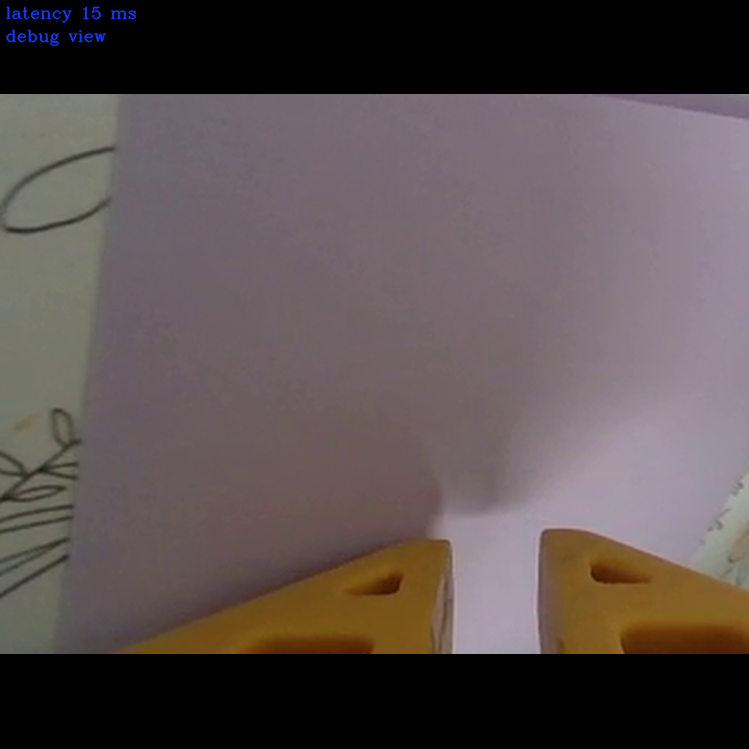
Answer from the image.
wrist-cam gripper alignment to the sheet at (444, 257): Left by 0cm, then up by 4cm.
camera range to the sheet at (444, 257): 7cm.
